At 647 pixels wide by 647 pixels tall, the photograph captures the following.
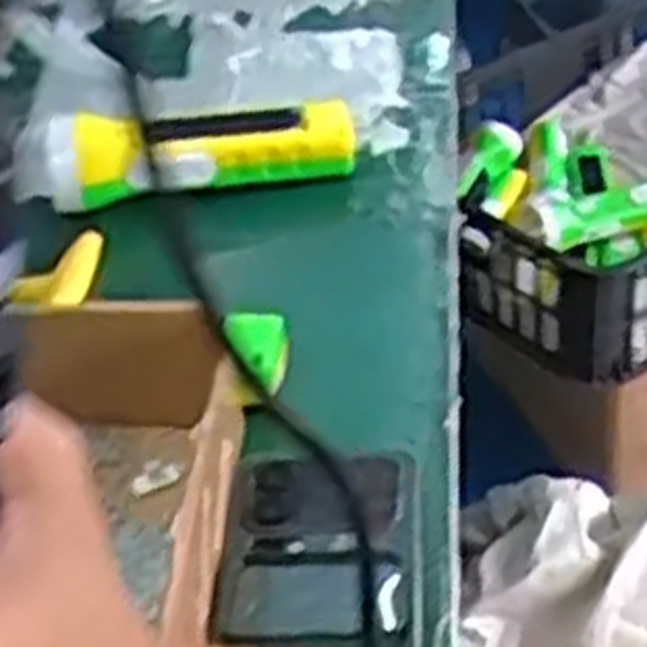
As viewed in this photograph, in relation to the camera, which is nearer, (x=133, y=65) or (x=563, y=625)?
(x=133, y=65)

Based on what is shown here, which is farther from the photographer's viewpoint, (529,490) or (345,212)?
(529,490)

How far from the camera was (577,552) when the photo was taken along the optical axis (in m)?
1.287

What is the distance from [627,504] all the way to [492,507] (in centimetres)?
12.0

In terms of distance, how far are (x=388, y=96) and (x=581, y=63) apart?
0.803 m

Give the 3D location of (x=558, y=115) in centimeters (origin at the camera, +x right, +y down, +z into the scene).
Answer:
(25.9, -22.9, 165.4)

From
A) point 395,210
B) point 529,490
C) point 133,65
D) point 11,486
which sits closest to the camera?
point 11,486

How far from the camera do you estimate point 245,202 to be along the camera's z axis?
0.829 metres

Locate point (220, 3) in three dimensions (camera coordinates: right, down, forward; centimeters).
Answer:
(-6.9, -21.5, 101.2)

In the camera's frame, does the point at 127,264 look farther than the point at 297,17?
No

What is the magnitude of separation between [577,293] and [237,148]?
1.899 feet

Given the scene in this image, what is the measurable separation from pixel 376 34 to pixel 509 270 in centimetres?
47.2

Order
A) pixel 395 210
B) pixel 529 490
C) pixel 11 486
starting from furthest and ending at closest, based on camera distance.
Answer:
pixel 529 490, pixel 395 210, pixel 11 486

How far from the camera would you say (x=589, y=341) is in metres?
1.332

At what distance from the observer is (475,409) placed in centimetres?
149.7

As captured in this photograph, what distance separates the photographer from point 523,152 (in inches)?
61.77

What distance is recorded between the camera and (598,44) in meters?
1.659

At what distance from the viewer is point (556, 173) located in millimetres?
1521

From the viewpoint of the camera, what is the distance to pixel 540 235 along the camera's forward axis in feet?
4.577

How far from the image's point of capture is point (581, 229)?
144.3cm

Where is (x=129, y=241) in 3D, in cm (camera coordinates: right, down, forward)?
(-10.5, -4.4, 80.8)

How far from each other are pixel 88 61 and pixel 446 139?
0.239 meters

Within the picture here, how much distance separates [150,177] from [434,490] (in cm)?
27.4
